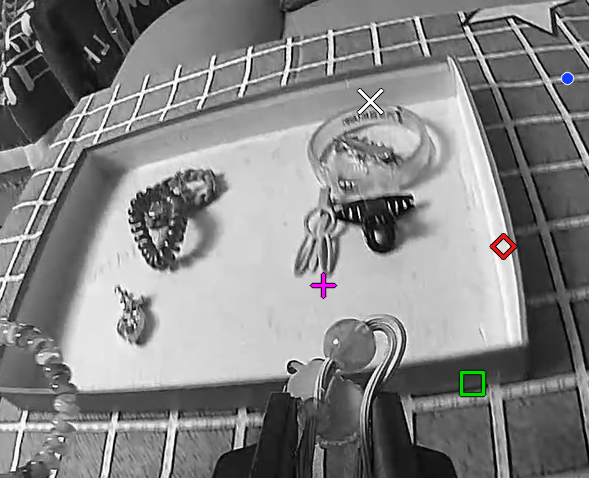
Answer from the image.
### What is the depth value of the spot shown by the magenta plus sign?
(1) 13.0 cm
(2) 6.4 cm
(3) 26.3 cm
(3)

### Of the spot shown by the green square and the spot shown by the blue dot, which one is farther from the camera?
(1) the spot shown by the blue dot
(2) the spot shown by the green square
(1)

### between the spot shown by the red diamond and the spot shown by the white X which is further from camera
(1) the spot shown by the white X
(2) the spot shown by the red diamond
(1)

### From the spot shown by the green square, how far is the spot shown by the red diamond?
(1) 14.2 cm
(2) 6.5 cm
(2)

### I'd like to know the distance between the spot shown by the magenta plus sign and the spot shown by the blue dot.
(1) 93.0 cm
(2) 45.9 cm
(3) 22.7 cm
(3)

